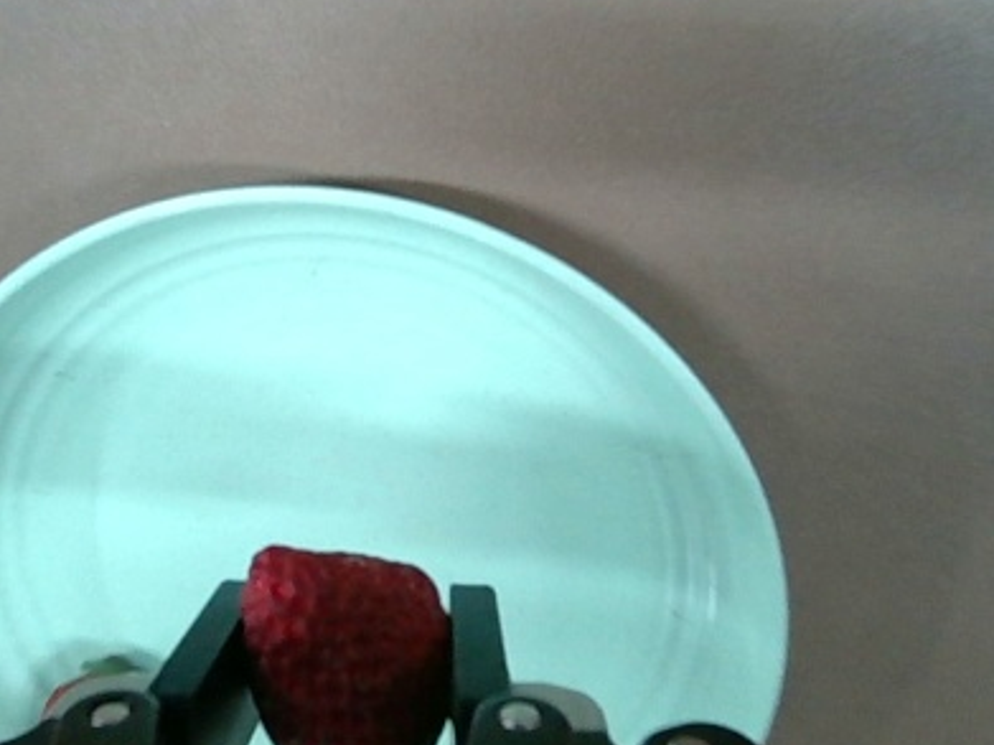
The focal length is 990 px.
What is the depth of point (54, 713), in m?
0.122
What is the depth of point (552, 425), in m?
0.217
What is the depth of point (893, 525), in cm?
22.2
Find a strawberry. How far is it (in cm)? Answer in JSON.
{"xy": [344, 629], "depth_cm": 12.9}
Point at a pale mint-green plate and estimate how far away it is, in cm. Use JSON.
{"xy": [219, 375], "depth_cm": 22.3}
